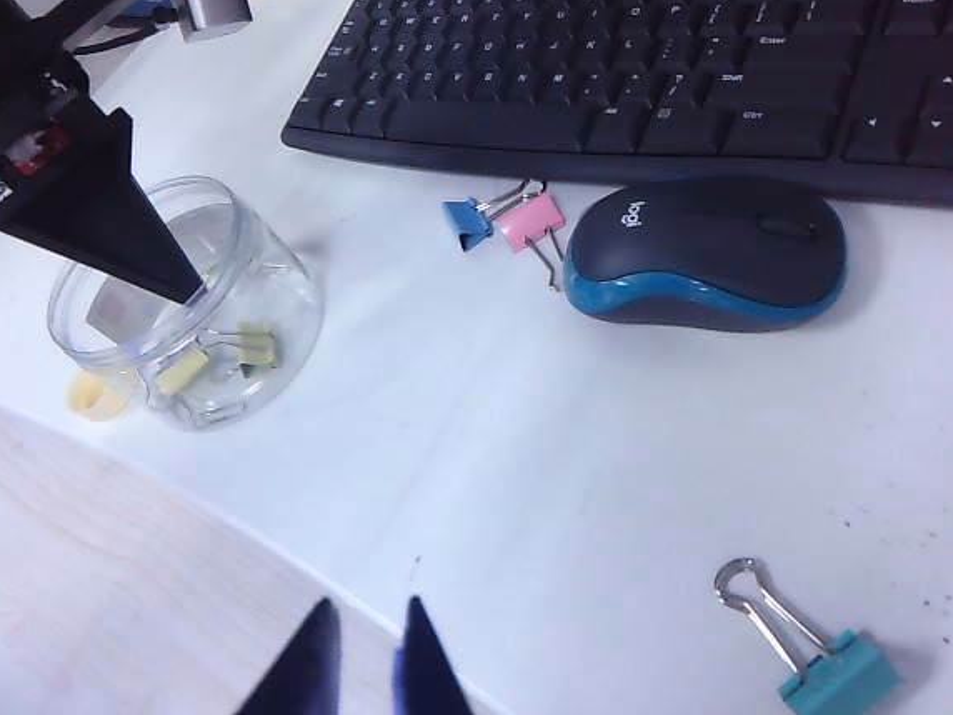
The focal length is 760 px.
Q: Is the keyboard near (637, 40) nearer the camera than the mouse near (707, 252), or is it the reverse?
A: mouse
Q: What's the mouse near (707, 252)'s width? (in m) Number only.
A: 0.054
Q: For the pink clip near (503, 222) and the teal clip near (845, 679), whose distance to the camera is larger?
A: pink clip
